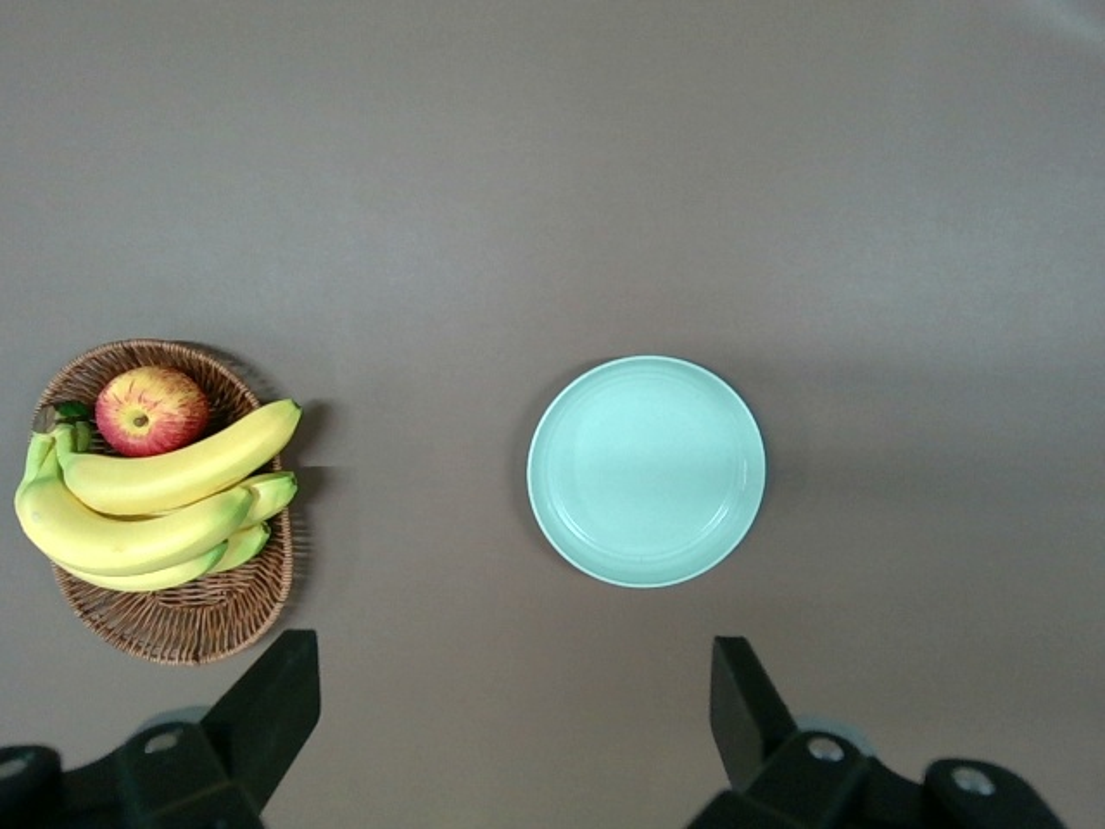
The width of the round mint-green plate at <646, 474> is 20 cm.
